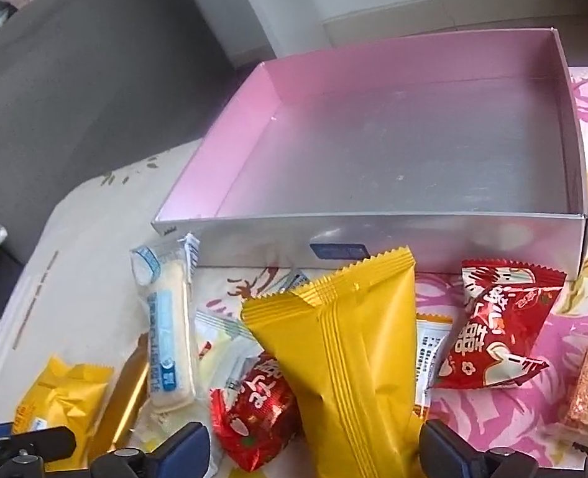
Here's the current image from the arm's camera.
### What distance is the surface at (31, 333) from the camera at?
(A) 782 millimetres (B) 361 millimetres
B

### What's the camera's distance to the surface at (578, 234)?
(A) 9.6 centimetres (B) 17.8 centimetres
B

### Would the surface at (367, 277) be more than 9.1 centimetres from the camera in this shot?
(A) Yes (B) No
A

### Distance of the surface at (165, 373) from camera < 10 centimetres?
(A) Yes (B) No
B

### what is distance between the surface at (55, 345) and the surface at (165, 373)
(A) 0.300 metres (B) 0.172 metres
B

